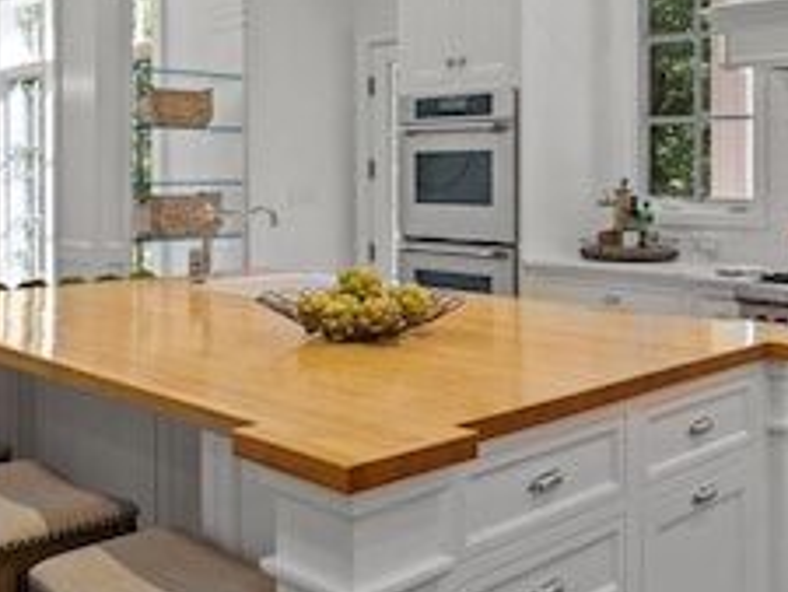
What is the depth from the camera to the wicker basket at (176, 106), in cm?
551.4
